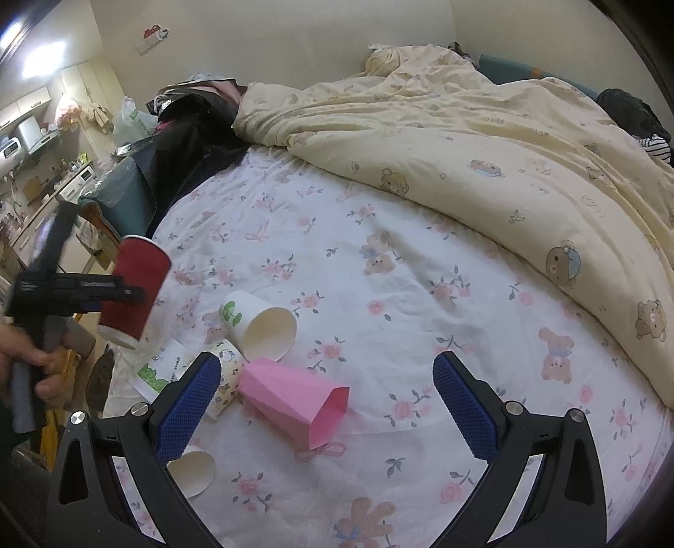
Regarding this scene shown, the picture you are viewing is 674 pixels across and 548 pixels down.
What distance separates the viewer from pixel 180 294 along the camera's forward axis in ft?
1.303

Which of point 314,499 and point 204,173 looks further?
point 204,173

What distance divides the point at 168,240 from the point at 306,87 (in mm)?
1267

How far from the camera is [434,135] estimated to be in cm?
39.8

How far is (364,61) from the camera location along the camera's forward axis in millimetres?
1066

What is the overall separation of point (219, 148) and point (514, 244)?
1.009 m

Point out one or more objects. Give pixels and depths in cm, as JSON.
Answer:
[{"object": "floral sheet", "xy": [379, 295], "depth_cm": 31.9}, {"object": "pink cup", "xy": [295, 401], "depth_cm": 19.9}, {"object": "cream duvet", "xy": [485, 148], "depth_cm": 34.9}]

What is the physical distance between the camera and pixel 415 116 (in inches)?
20.59

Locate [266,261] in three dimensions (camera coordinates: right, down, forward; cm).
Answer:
(-9.5, -3.0, 40.3)

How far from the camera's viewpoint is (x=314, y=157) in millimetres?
537

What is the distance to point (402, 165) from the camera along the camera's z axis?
372 mm

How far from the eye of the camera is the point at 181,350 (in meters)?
0.270

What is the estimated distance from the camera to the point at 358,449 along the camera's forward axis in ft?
0.683

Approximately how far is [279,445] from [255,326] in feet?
0.419

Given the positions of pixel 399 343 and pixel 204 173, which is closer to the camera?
pixel 399 343

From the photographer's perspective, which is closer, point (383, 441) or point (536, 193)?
point (383, 441)

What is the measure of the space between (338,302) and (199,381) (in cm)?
24.7

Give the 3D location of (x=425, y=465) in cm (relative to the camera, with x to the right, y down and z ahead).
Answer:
(9.1, 16.9, 18.0)
